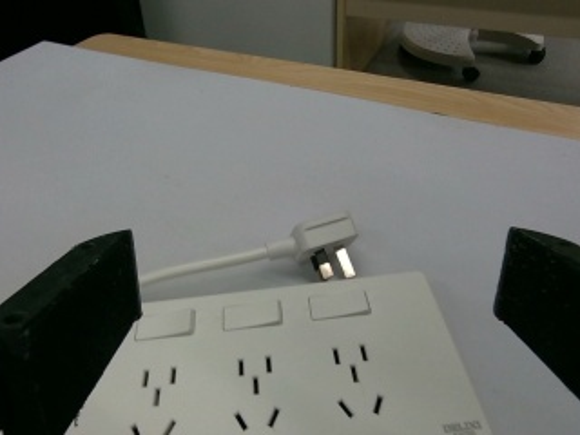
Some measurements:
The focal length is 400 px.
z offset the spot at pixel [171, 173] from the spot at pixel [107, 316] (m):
0.24
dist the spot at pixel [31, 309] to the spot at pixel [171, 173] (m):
0.27
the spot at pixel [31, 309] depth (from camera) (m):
0.06
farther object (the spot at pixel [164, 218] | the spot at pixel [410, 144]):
spot at pixel [410, 144]
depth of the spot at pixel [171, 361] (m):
0.18
